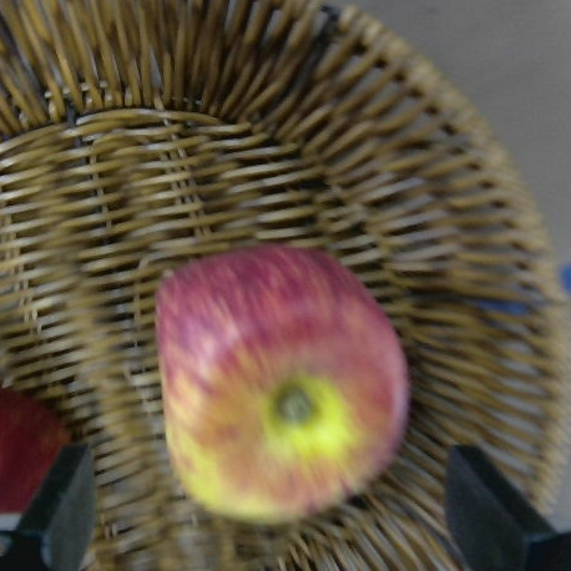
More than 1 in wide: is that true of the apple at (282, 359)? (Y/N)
Y.

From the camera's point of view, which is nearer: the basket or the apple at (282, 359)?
The apple.

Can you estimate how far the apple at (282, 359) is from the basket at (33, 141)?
Approx. 4.2 in.

